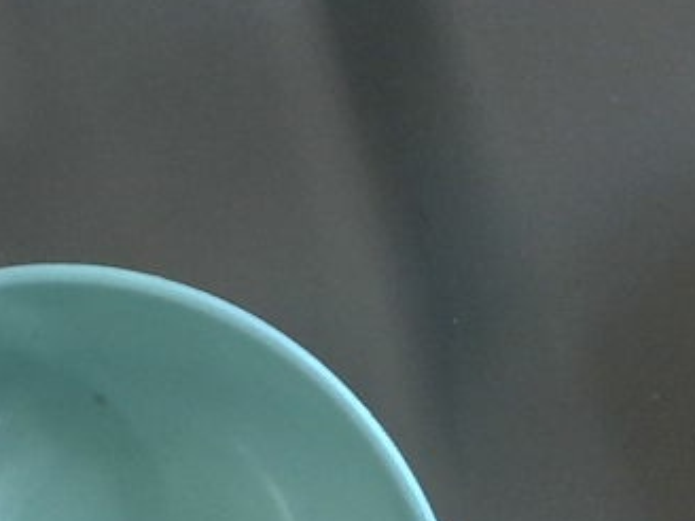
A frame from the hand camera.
point 147,113 camera distance:
8.6 inches
point 488,316 distance from viewpoint:
8.5 inches
distance from point 327,128 to point 488,316:
2.1 inches
camera depth of point 446,208:
8.6 inches
point 327,128 depth estimate:
8.6 inches
straight-line distance point 509,308 to point 147,113:
3.6 inches
